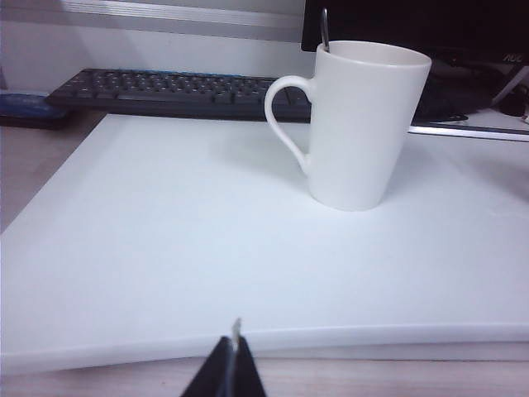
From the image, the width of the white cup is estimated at 112 mm.
